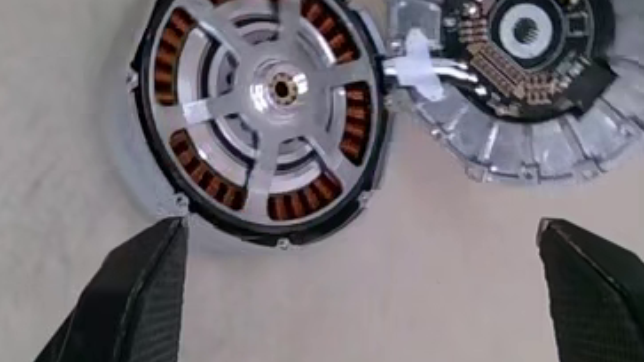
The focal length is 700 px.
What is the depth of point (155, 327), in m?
0.085
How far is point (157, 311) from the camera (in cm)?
8.7
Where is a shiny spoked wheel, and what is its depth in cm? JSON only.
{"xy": [265, 119], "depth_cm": 20.4}
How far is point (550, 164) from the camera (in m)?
0.191
